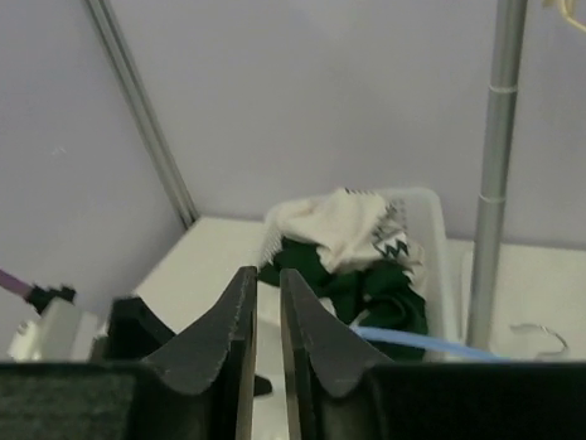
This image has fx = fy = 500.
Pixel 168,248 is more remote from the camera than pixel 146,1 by 9.9 in.
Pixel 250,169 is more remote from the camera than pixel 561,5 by 14.0 in.
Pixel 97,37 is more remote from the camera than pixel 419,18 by 7.7 in.
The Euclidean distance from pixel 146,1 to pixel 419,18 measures 16.7 in.
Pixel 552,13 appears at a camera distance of 21.8 in.
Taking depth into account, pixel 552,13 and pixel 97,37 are 26.5 in apart.
